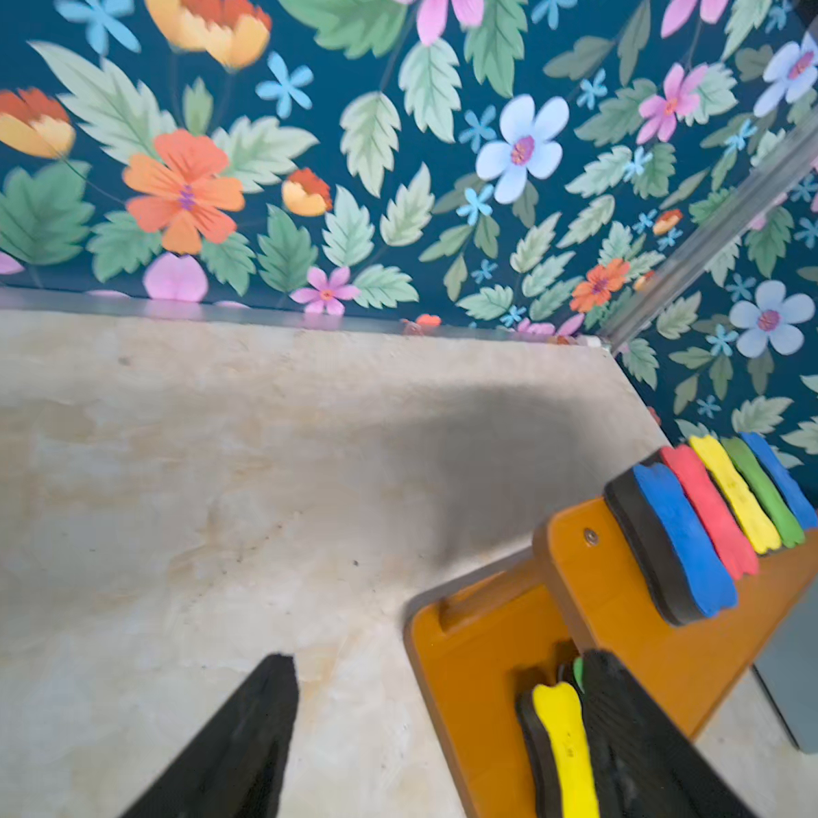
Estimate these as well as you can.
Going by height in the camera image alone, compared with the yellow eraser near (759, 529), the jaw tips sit lower.
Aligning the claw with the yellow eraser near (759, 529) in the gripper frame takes 166 mm to the right and 74 mm down.
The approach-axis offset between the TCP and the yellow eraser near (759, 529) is 130 mm.
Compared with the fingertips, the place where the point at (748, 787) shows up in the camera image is lower.
